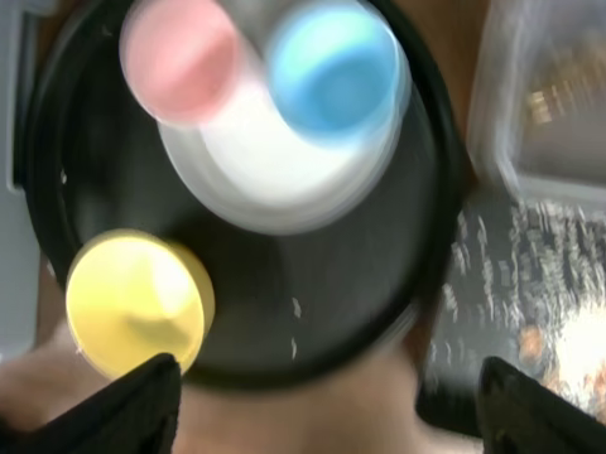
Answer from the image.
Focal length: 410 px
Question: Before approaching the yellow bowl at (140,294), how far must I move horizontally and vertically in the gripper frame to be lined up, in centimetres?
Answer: left: 16.7, down: 13.6

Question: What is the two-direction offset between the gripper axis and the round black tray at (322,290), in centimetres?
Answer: left: 0.4, down: 11.9

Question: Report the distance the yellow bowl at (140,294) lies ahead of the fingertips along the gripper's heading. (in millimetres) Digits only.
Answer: 233

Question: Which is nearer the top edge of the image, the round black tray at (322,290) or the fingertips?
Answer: the round black tray at (322,290)

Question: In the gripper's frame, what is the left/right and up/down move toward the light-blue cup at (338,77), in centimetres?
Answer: right: 0.7, up: 5.0

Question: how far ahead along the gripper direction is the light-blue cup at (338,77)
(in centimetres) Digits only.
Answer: 19.0

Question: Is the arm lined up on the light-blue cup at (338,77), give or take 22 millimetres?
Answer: no

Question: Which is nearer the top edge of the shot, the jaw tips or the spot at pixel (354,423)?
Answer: the jaw tips

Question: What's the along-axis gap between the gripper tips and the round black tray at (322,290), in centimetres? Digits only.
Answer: 21.6

